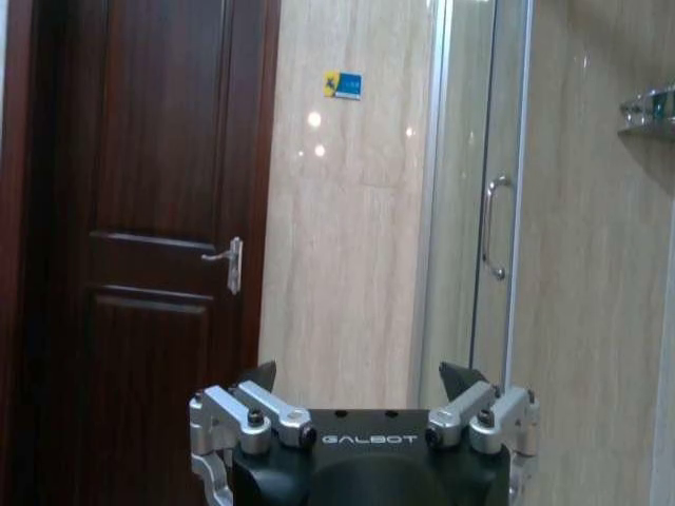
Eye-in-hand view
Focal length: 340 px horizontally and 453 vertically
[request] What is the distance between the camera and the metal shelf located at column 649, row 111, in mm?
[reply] ~1191 mm
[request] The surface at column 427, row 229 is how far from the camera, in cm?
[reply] ~112.5 cm
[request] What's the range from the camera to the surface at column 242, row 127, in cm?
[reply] ~121.2 cm
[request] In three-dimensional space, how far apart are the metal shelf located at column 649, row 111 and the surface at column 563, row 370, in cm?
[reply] ~73.5 cm
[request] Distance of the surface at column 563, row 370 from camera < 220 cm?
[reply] yes
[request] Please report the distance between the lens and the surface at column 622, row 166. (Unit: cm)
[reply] ~119.4 cm
